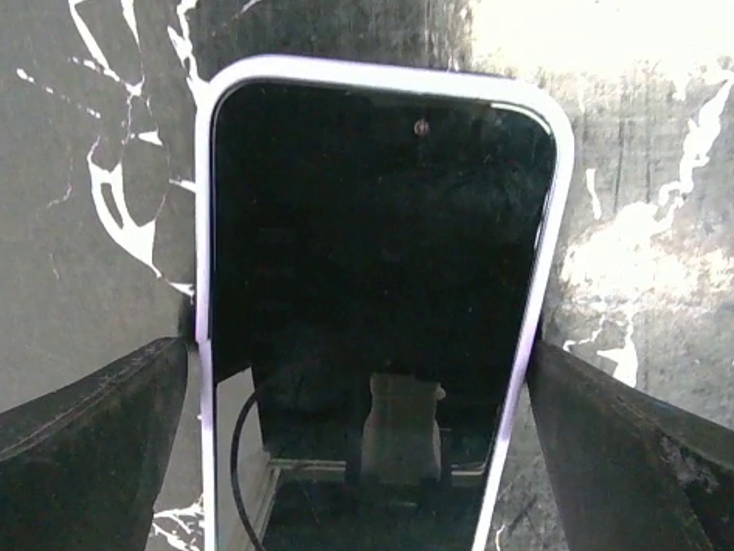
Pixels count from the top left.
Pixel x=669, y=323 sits 14.4 cm from the camera.
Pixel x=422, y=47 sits 12.1 cm from the camera.
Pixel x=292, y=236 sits 13.1 cm from the camera.
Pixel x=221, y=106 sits 12.0 cm from the camera.
